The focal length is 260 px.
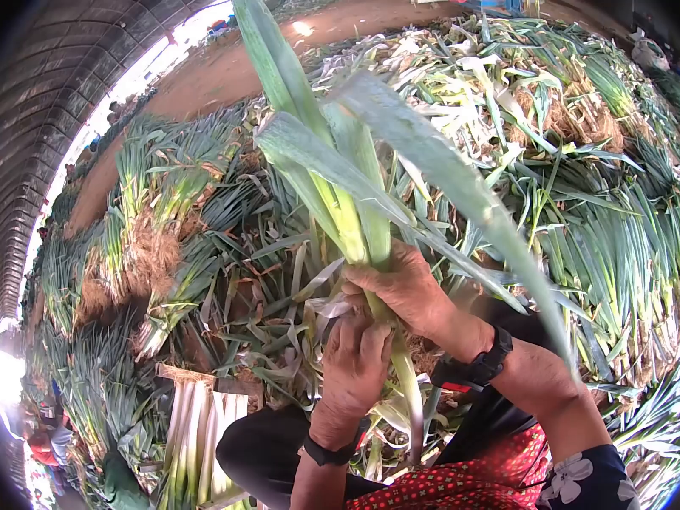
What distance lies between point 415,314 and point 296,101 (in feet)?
0.891

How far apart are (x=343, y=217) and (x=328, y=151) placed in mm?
78

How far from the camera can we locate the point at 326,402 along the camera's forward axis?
280 mm

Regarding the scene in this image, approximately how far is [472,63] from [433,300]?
1.095m

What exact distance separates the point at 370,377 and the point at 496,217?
192mm

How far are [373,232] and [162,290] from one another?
1138mm

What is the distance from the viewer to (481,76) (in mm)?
766

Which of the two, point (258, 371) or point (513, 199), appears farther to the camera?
point (513, 199)

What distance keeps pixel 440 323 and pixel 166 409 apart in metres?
1.274

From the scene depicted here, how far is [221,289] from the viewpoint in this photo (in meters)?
1.067

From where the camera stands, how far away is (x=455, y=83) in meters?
0.791

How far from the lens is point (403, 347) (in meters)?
0.311

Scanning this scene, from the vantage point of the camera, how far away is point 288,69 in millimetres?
255

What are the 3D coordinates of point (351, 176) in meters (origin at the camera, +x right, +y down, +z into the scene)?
(0.011, -0.073, 0.236)

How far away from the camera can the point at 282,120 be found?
23.8 centimetres

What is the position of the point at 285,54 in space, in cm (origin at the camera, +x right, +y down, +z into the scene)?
(-6.9, -25.0, 24.9)

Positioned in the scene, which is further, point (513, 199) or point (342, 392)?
point (513, 199)

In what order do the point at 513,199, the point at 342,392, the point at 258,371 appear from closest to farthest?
1. the point at 342,392
2. the point at 258,371
3. the point at 513,199

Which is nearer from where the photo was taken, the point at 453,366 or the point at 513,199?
the point at 453,366

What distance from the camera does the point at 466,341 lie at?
0.231 metres

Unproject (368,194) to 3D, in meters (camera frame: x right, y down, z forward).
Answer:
(0.026, -0.055, 0.235)

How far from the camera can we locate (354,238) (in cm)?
28.8

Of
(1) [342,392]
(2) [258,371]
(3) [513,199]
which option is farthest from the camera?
(3) [513,199]
